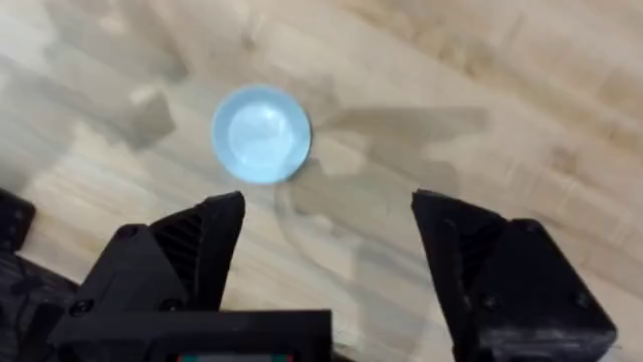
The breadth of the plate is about 0.11 m.
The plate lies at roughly 0.42 m from the camera.
